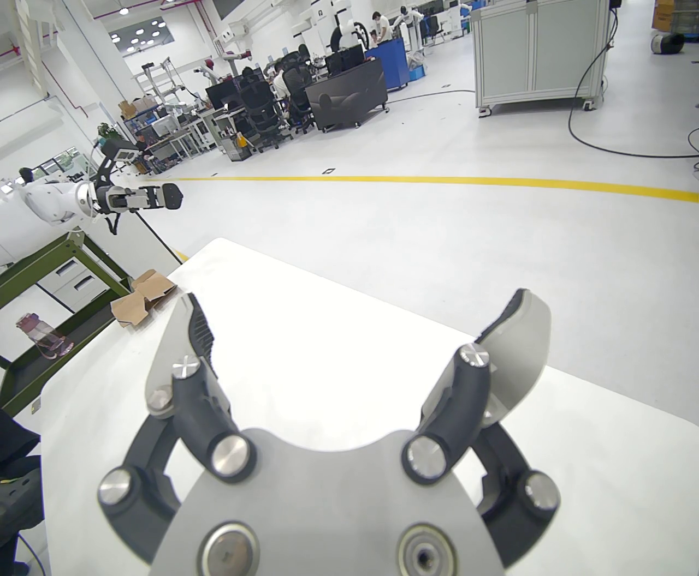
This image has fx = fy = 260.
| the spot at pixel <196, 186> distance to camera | 384 cm |
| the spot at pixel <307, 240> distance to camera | 185 cm |
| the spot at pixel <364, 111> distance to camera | 314 cm |
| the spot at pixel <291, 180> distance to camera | 280 cm |
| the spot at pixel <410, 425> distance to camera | 29 cm |
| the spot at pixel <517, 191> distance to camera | 150 cm |
